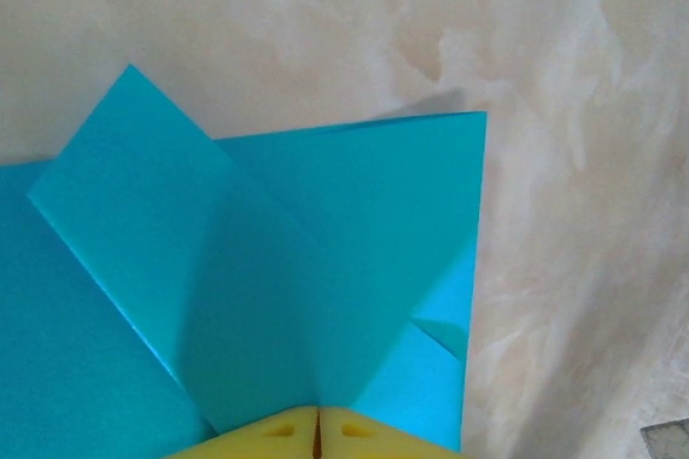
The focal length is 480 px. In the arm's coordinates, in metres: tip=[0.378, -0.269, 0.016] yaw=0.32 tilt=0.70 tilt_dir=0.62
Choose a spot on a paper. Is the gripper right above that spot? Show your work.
Paper: at (297, 263)
Spot straight below the gripper: (313, 425)
Offset right in the image ≈ -0.005 m
Offset up in the image ≈ 0.035 m
Image right, in the arm's axes = (cos(yaw), sin(yaw)) = (cos(0.32), sin(0.32)) = (0.949, 0.315)
Image up, in the arm's axes = (-sin(yaw), cos(yaw)) = (-0.315, 0.949)
Move = offset right · image right + offset up · image up = -0.005 · (0.949, 0.315) + 0.035 · (-0.315, 0.949) = (-0.016, 0.032) m
Goal = tip + move = (0.378, -0.269) + (-0.016, 0.032) = (0.362, -0.237) m
Length of the move = √((-0.016)² + 0.032²) = 0.036 m
Lined up (within 0.02 m)? 0.036 ≥ 0.02, so no
